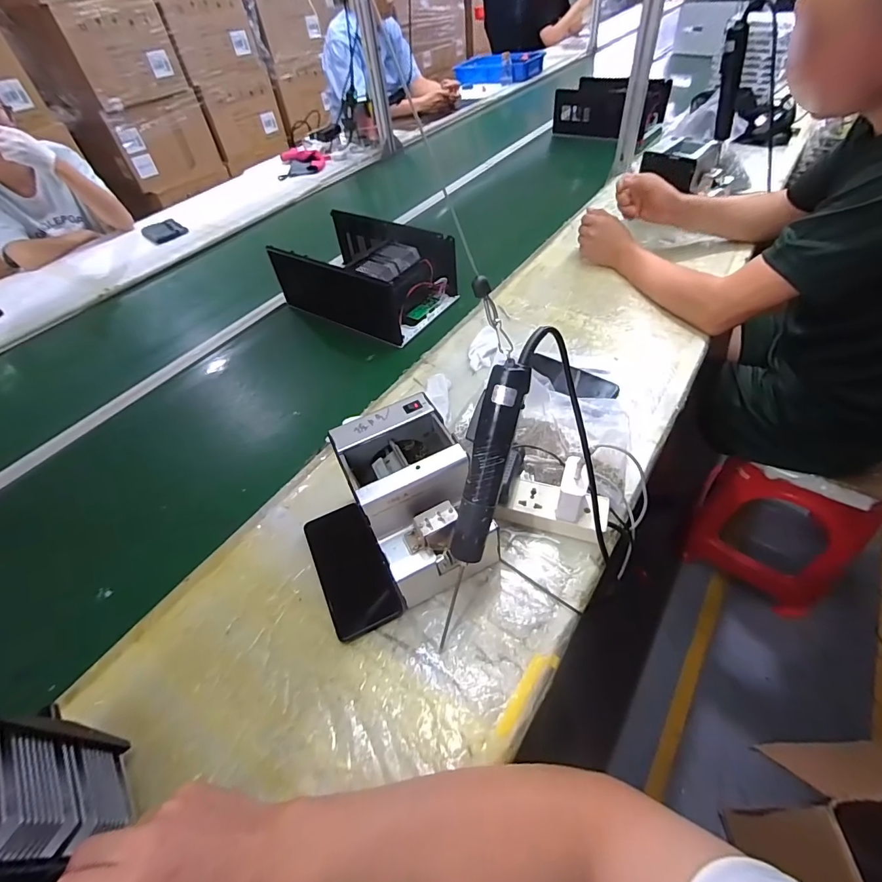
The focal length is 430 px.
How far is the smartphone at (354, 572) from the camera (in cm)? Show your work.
Edges: (328, 513), (374, 630)
True size across the view ~ 15.3 cm
Size in the image = sqrt((374 - 328)**2 + (630 - 513)**2) = 126 px
Distance from the camera = focal length * true size / size in the image = 430 * 15.3 / 126 = 52.2 cm
